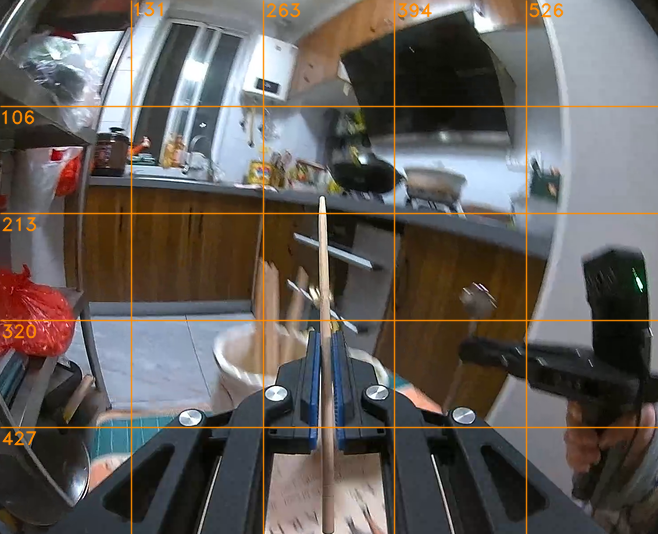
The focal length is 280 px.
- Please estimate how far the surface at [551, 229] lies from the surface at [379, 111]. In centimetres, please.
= 119.4
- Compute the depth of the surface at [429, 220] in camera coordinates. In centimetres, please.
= 64.1
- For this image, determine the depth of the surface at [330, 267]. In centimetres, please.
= 101.9
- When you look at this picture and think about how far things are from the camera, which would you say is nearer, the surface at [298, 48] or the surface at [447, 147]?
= surface at [447, 147]
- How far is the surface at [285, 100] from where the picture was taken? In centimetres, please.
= 180.2
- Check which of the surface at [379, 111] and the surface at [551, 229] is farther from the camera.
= surface at [379, 111]
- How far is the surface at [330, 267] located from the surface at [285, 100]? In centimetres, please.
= 153.7
